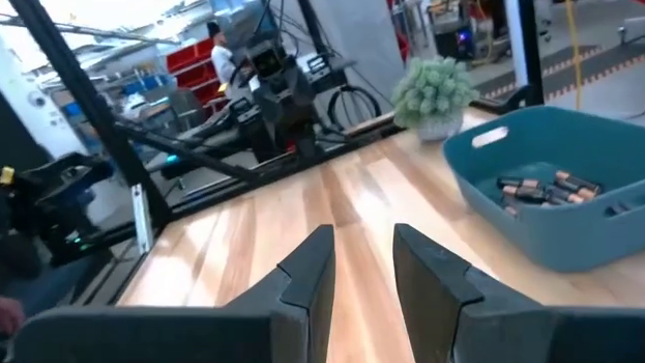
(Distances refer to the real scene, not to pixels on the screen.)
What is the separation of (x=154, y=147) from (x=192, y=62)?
3.578m

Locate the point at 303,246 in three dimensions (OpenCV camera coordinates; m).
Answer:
(-0.005, 0.017, 0.087)

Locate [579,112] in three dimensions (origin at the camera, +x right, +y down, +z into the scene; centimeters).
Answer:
(27.5, -7.4, 34.9)

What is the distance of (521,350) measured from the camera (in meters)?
0.043

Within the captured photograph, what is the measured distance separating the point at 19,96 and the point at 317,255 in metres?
4.446

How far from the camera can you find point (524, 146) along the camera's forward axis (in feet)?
1.384

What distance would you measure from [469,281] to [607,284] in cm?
28.2

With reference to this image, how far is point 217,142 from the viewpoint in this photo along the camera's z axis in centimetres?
108.9

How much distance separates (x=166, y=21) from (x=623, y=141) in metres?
4.723

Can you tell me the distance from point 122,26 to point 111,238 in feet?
13.714

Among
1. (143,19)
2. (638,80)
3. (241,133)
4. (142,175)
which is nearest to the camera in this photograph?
(142,175)

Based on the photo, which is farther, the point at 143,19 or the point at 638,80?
the point at 143,19

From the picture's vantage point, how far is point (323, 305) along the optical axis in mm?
77

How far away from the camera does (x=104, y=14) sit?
3.892 m

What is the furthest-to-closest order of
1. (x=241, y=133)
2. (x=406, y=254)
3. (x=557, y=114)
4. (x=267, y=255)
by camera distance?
(x=241, y=133)
(x=267, y=255)
(x=557, y=114)
(x=406, y=254)

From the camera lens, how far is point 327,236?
0.307 feet

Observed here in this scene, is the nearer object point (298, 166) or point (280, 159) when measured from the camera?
point (298, 166)

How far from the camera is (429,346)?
0.243 feet

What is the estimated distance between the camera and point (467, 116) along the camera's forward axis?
2.208 ft

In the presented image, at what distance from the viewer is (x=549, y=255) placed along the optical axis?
275 millimetres

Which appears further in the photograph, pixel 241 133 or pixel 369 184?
pixel 241 133

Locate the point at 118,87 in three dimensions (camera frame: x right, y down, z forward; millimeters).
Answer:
(-2492, -1146, 4119)

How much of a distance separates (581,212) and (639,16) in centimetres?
515.7
